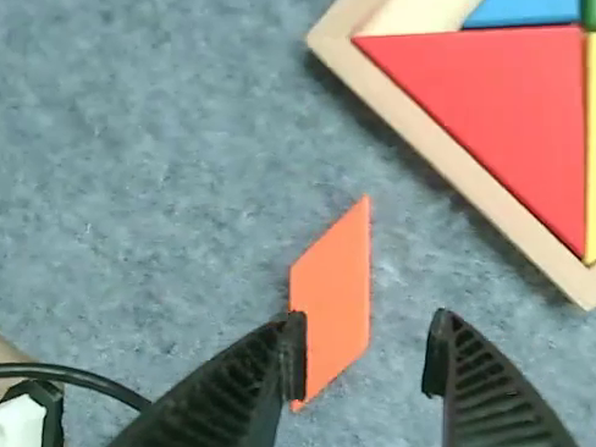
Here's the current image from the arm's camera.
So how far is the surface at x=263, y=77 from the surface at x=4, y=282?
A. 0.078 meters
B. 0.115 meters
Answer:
B
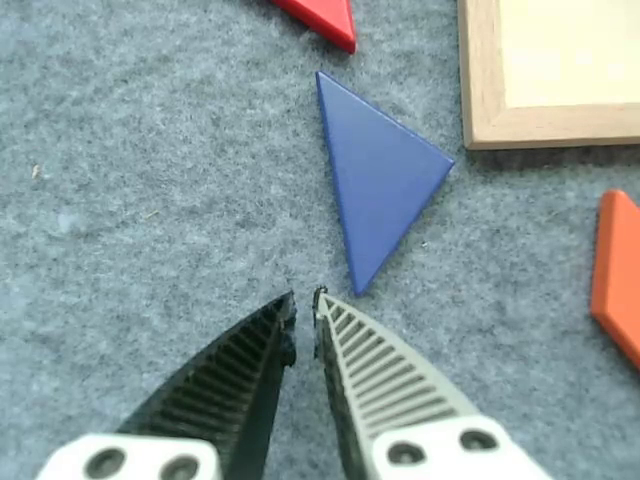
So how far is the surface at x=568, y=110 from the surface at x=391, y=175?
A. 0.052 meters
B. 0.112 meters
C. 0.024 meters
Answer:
A
